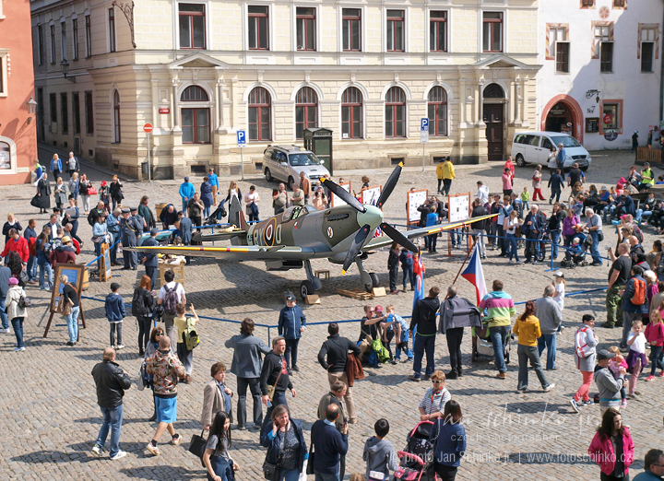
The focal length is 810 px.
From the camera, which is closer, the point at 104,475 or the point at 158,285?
the point at 104,475

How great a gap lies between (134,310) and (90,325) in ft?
11.5

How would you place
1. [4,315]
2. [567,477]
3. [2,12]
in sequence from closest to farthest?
[567,477]
[4,315]
[2,12]

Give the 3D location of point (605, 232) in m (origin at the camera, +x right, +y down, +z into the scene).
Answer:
(9.32, -0.27, 27.62)

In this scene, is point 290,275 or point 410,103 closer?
point 290,275

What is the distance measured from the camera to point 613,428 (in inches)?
375

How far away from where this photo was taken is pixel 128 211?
23891mm

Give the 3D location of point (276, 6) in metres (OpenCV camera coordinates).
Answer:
(-2.85, -11.94, 41.41)

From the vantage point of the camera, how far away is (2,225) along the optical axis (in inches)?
1151

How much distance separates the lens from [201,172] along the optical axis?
41.3 m

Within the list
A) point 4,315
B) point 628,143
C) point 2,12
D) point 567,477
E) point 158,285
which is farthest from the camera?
point 628,143

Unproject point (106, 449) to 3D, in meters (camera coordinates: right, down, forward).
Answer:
(-3.32, 3.07, 11.93)

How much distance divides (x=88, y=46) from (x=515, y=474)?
41042 mm

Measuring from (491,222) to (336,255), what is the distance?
7.19m

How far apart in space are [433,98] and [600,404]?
3481 cm

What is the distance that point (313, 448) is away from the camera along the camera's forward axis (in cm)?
1054

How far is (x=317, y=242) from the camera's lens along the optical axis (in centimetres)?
2114

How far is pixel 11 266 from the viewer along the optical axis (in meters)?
18.8

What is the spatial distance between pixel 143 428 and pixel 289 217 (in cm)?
1033

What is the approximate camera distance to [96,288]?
2214 centimetres

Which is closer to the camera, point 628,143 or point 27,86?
point 27,86

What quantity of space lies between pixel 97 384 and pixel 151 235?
39.9 feet

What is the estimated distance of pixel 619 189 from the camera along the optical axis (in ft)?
97.8
